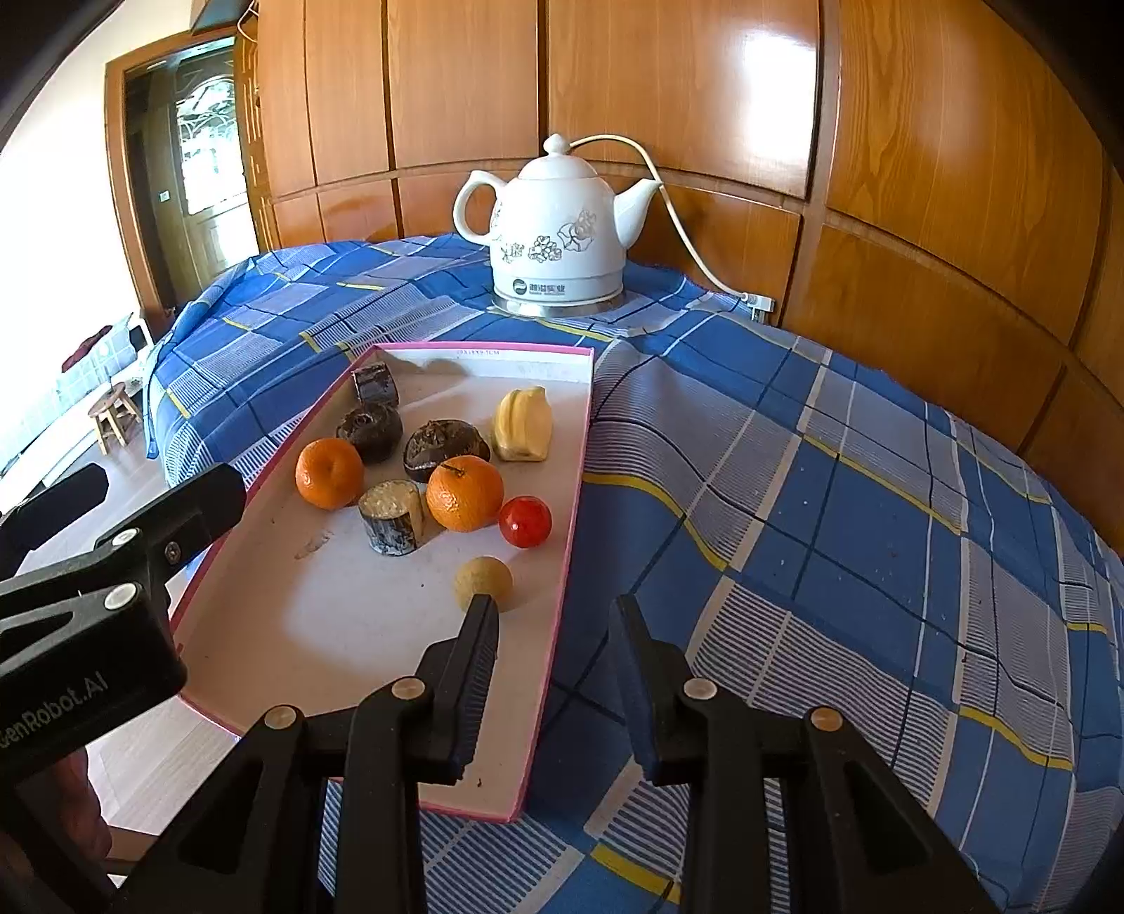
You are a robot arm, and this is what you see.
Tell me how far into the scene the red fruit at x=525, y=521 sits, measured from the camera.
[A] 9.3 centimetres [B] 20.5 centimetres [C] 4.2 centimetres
B
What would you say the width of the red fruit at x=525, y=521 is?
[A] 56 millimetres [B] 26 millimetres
B
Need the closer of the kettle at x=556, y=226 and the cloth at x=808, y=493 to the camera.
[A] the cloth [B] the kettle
A
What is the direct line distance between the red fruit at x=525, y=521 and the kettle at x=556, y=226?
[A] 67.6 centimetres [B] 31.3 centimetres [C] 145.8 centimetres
B
